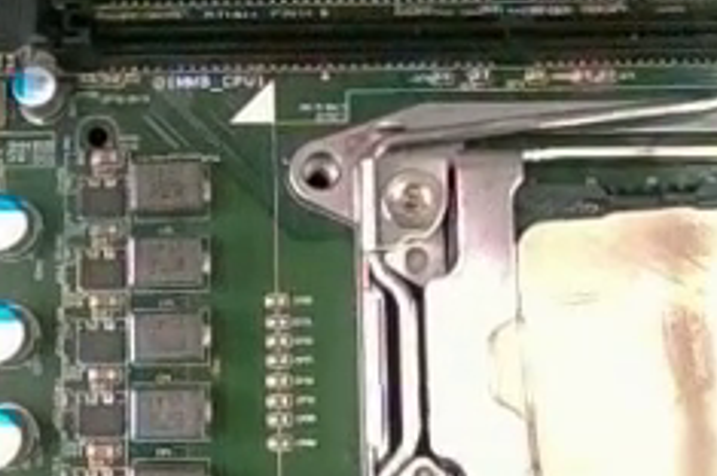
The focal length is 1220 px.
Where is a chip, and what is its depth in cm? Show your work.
Position in the image: (166, 190)
Opposite edges: (129, 187), (208, 187)
Span in the image = 208 - 129 = 79 px
True span ≈ 1.1 cm
Distance from the camera = focal length · true span / span in the image = 1220 · 1.1 / 79 = 17.0 cm
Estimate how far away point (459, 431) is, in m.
0.161
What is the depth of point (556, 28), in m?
0.178
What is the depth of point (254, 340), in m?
0.169
